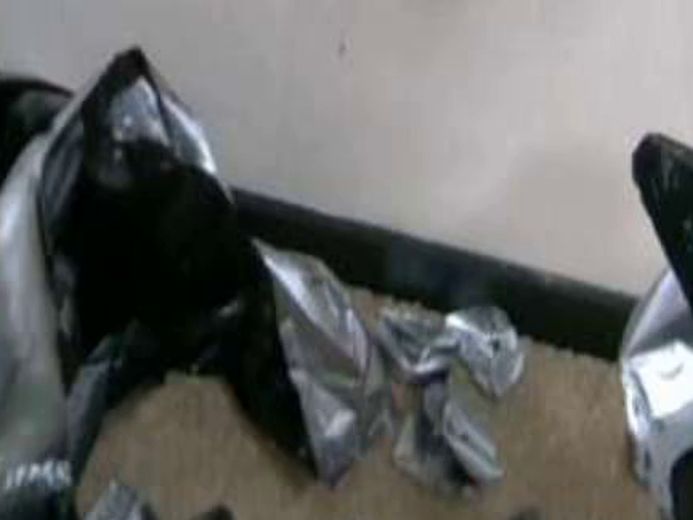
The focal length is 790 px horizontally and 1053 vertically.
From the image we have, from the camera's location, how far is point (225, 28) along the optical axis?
0.513 metres

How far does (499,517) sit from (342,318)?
162 mm

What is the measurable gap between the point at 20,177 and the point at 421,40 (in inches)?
10.04

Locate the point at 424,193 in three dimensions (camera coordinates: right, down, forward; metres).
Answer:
(0.053, -0.037, 0.576)

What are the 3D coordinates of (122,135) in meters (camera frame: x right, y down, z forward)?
(-0.120, -0.050, 0.407)

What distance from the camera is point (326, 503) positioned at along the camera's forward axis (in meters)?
0.536

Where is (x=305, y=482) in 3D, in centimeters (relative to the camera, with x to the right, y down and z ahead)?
(-3.0, 11.0, 54.0)

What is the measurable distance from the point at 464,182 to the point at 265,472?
0.664 ft

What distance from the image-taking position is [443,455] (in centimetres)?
57.1

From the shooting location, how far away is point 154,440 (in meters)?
0.532

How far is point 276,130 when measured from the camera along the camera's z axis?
0.562 m

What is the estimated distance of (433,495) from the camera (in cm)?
55.6

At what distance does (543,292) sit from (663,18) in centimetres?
19.1

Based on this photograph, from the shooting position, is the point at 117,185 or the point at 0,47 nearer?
the point at 117,185

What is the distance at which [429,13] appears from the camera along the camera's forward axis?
488 mm

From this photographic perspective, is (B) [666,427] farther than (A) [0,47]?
No

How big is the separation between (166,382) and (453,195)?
0.227m

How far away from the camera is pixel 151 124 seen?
0.409 m

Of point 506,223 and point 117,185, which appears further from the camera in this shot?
point 506,223

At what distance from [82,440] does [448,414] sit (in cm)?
25.4

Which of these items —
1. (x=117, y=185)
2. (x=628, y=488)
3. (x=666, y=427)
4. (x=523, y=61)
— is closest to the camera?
(x=666, y=427)

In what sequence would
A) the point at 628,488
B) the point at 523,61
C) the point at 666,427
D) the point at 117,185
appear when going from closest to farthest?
the point at 666,427 → the point at 117,185 → the point at 523,61 → the point at 628,488

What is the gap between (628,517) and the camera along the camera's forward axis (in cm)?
57.8
